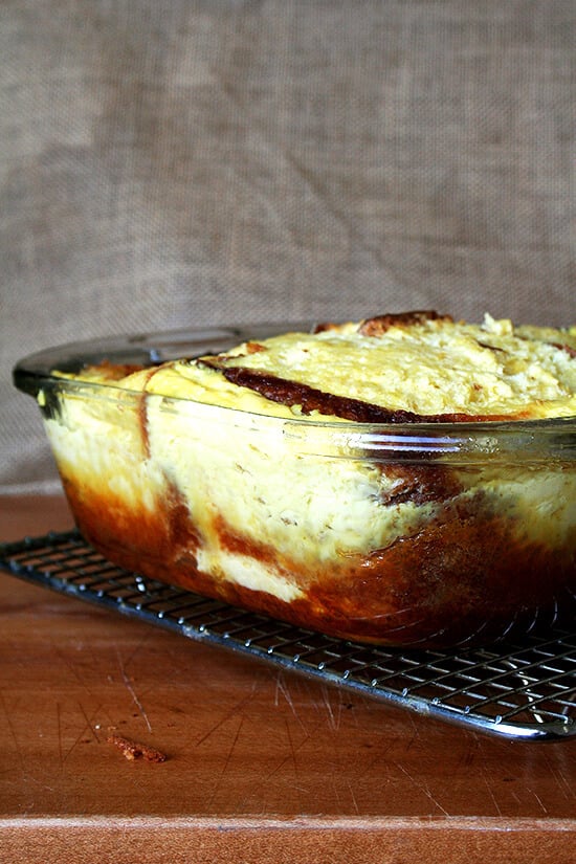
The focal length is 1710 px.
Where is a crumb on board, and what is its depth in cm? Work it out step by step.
Location: (136, 750)
Edge pixels: (108, 739), (165, 759)
Span in pixels = sqrt((165 - 108)^2 + (759 - 739)^2) = 60 px
Actual span: about 1.9 cm
Distance = focal length * actual span / span in pixels = 1710 * 1.9 / 60 = 54.1 cm
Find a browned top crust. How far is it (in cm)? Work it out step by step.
Location: (330, 400)
Edge pixels: (202, 360), (508, 419)
Span in pixels = sqrt((508 - 202)^2 + (419 - 360)^2) = 312 px
Actual span: about 10.8 cm
Distance = focal length * actual span / span in pixels = 1710 * 10.8 / 312 = 59.2 cm
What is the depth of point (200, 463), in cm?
60.3
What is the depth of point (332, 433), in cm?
54.7
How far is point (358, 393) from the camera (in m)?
0.60
